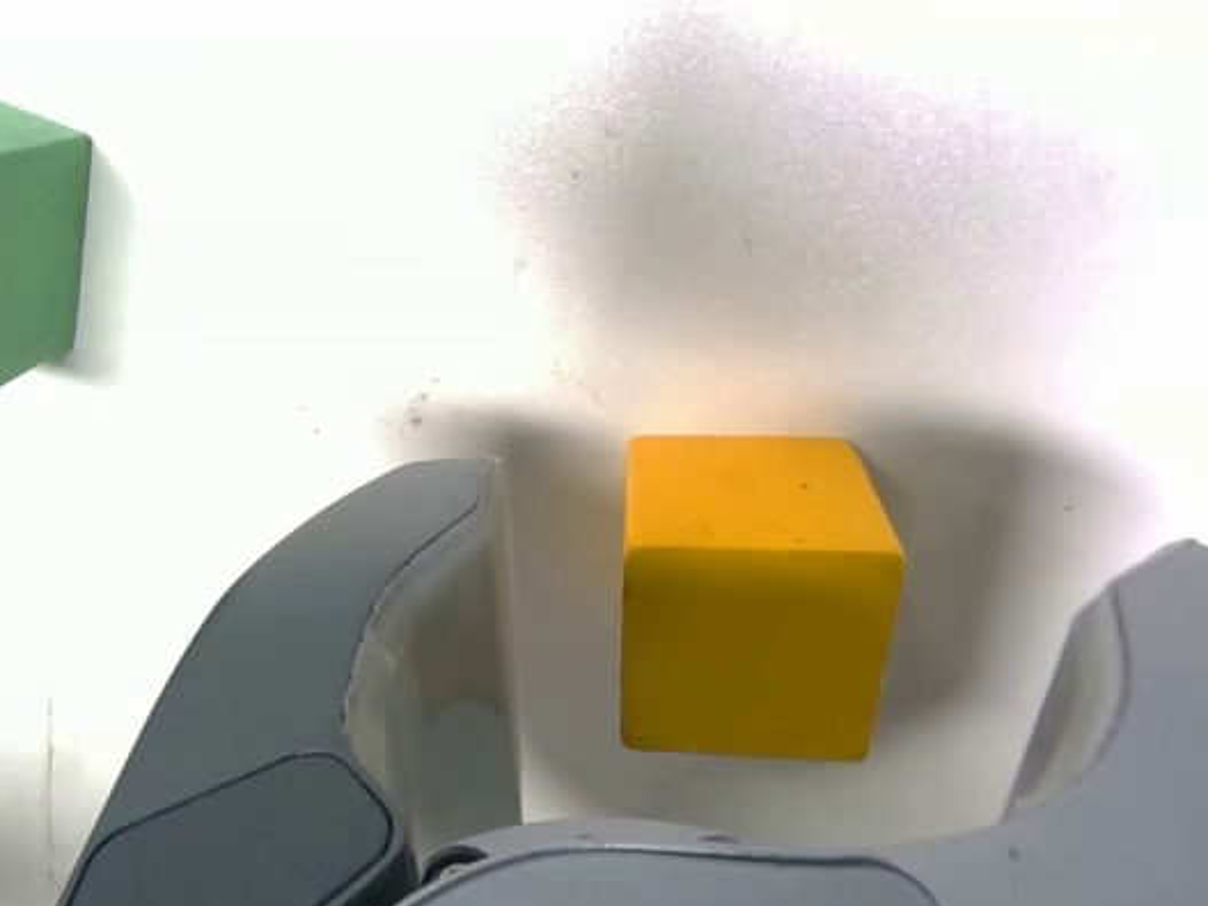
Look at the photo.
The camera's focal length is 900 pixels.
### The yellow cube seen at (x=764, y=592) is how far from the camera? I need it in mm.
About 118 mm.

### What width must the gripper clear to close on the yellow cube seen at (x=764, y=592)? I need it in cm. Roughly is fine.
About 4 cm.

